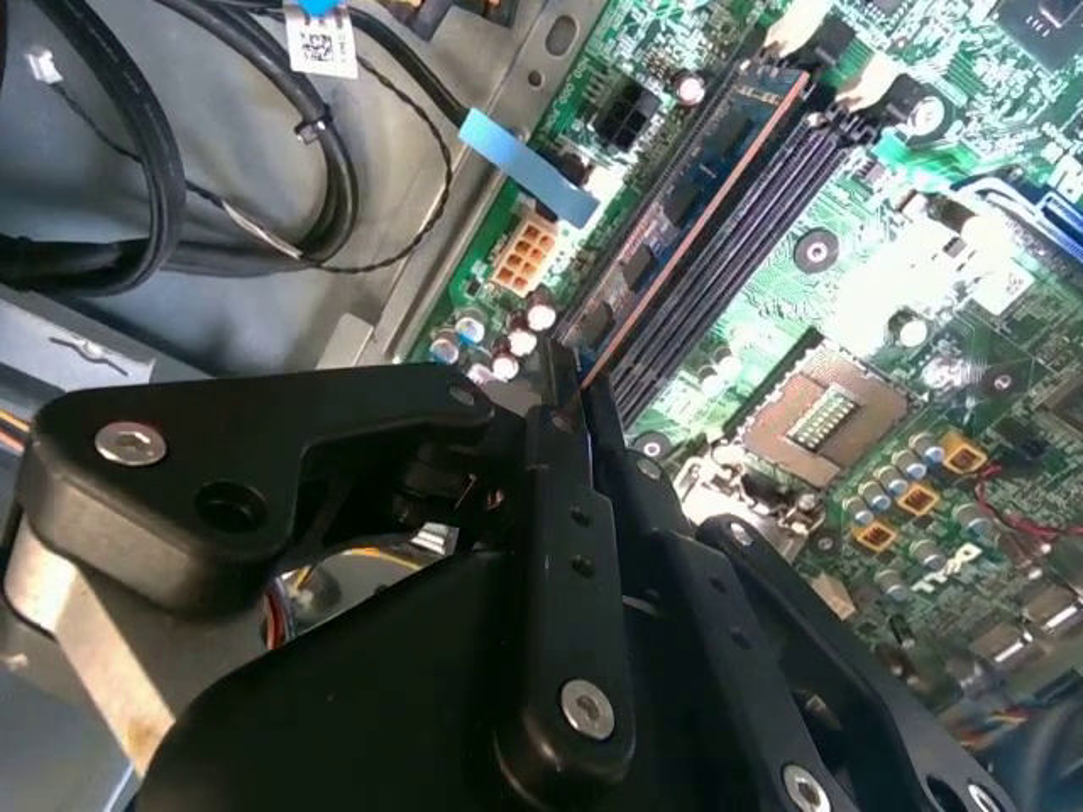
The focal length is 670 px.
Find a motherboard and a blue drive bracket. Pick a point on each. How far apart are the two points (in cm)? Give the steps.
Motherboard: at (821, 279), depth ~ 18.2 cm
Blue drive bracket: at (572, 203), depth ~ 15.1 cm
Difference across the image ~ 7.0 cm
Depth difference = 18.2 - 15.1 = 3.1 cm
Total distance = sqrt(difference across the image**2 + depth difference**2) = sqrt(7.0**2 + 3.1**2) = 7.7 cm
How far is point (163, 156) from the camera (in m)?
0.16
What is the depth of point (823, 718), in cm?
9.1
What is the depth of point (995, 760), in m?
0.20
